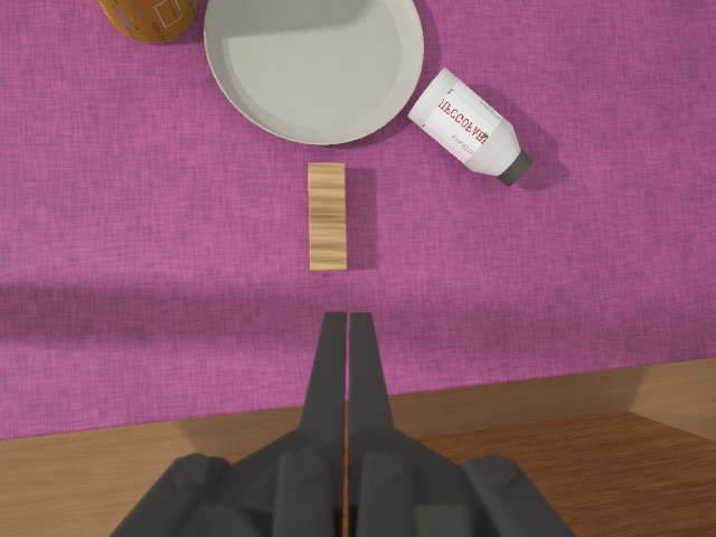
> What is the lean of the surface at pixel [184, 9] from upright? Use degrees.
0
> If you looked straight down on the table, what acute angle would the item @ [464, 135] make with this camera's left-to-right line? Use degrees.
39
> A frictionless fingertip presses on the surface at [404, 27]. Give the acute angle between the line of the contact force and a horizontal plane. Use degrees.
68
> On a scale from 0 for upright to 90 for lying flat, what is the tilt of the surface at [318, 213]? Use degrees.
90
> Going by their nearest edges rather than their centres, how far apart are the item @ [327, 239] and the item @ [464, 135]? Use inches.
2.7
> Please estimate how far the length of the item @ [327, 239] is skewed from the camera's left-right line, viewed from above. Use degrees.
89
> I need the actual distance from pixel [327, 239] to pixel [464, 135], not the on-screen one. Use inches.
5.4
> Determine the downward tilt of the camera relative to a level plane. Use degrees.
81
